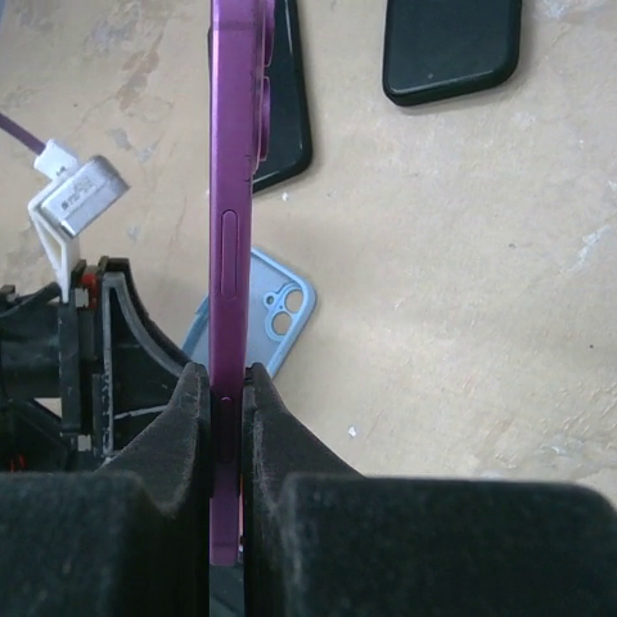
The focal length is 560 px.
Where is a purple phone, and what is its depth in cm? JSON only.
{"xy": [237, 80], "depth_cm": 9.4}
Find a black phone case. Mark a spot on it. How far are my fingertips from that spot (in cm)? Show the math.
Where the fingertips would meet: pixel (228, 375), depth ~ 15.0 cm
Black phone case: pixel (453, 37), depth ~ 31.4 cm
Forward = object depth - fingertip depth = 31.4 - 15.0 = 16.4 cm
Right of the fingertips ~ 12.6 cm
Down from the fingertips ~ -17.4 cm
Distance = sqrt(forward**2 + right**2 + down**2) = sqrt(16.4**2 + 12.6**2 + (-17.4)**2) = 27.0 cm
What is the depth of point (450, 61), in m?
0.314
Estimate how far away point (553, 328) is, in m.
0.280
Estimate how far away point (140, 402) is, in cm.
30.9
